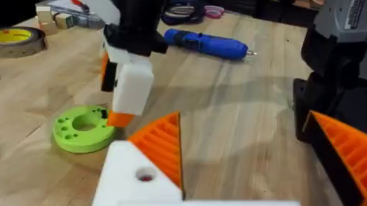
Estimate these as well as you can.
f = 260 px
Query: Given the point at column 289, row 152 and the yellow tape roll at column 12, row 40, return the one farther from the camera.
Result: the yellow tape roll at column 12, row 40
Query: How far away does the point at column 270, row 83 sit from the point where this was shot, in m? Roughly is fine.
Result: approximately 0.57 metres
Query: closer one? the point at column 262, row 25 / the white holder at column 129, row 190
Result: the white holder at column 129, row 190
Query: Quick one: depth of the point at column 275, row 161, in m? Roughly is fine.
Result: approximately 0.38 metres
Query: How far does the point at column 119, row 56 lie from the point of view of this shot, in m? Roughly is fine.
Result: approximately 0.28 metres
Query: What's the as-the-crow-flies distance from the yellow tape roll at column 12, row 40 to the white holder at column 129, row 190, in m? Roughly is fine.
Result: approximately 0.60 metres
